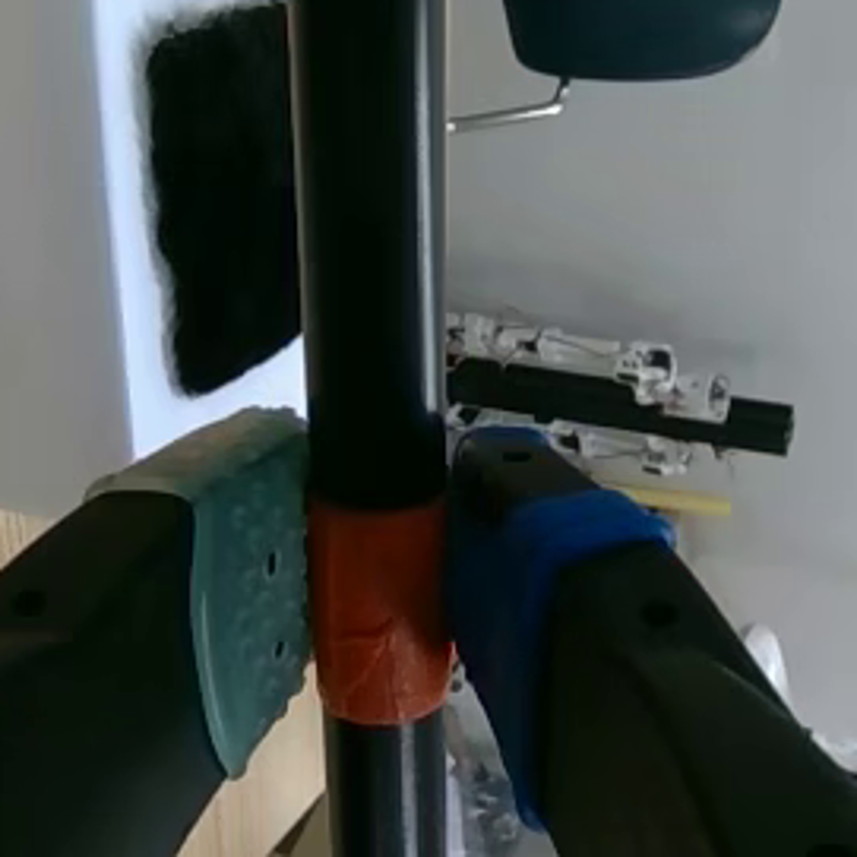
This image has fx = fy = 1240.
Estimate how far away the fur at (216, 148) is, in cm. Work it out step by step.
Actual size: about 9.6 cm
Endpoints: (210, 9), (227, 382)
Size in the image = sqrt((227 - 210)^2 + (382 - 9)^2) = 373 px
Distance = focal length * actual size / size in the image = 1240 * 9.6 / 373 = 31.9 cm
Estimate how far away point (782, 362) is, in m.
2.067
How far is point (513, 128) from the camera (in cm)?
179.9
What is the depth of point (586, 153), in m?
1.792
